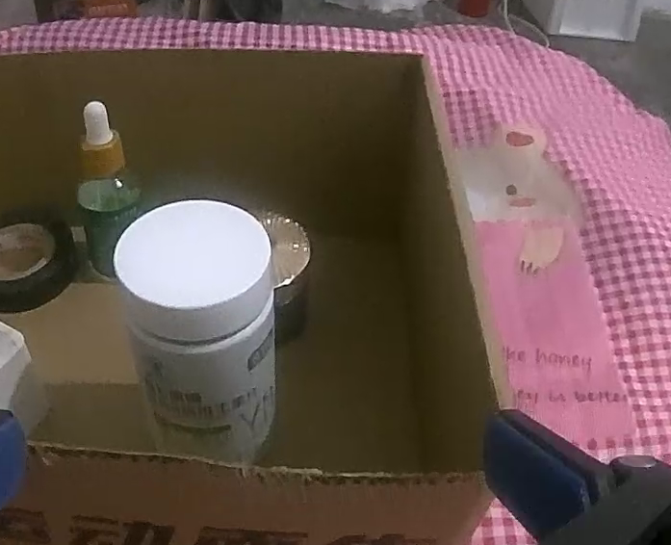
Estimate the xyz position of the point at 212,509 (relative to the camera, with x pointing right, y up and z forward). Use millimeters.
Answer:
(-33, -67, 191)

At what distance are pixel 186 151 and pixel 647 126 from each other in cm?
35.2

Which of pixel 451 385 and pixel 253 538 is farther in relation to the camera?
pixel 451 385

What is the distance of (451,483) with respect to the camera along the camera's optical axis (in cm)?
17.7

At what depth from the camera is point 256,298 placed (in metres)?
0.222

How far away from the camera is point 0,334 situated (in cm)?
27.1

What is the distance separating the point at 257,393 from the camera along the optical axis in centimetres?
25.4

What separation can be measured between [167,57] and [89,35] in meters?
0.221

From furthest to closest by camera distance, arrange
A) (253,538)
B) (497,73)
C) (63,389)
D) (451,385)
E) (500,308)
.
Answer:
1. (497,73)
2. (500,308)
3. (63,389)
4. (451,385)
5. (253,538)

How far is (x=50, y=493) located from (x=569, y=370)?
0.249m

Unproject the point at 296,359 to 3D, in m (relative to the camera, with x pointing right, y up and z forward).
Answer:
(-0.018, -0.041, 0.334)

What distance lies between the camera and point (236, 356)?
0.230m

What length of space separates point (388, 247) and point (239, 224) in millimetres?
169

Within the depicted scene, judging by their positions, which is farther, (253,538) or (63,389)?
(63,389)

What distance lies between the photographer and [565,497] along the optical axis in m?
0.096

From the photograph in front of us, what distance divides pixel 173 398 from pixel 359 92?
177mm

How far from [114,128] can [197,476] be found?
22.8 cm

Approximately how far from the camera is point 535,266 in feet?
1.289

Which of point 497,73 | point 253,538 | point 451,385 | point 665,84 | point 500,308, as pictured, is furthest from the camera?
point 665,84

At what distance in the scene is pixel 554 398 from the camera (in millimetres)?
327

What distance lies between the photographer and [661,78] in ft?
5.284

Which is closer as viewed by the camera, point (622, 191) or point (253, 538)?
point (253, 538)

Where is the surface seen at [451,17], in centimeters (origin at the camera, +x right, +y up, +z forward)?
(30.5, 63.9, 171.9)
